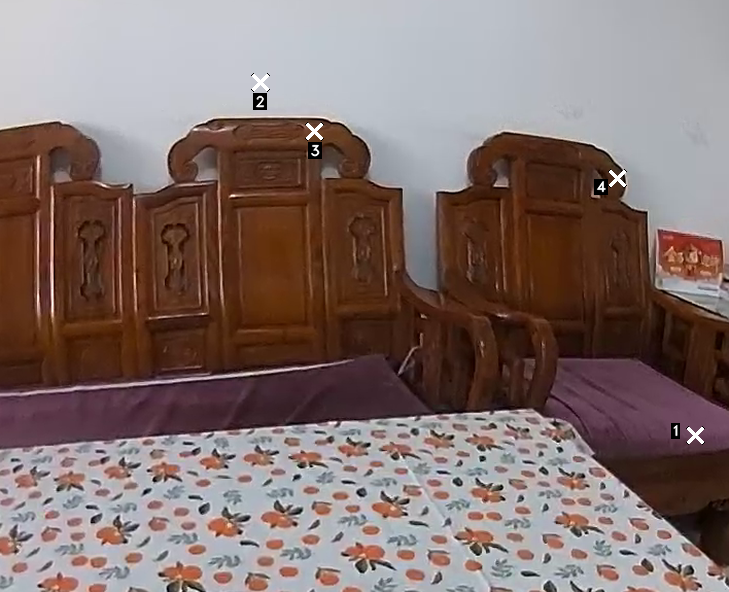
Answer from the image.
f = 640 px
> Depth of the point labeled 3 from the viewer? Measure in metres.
About 1.65 metres from the camera.
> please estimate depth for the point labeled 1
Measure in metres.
It's roughly 1.27 metres from the lens.
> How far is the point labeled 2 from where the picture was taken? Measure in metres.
Roughly 1.63 metres from the viewpoint.
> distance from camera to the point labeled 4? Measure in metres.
Looks like 1.86 metres.
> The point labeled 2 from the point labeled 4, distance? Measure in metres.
The distance is about 1.09 metres.
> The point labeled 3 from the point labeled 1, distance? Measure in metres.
I'd say 1.20 metres.
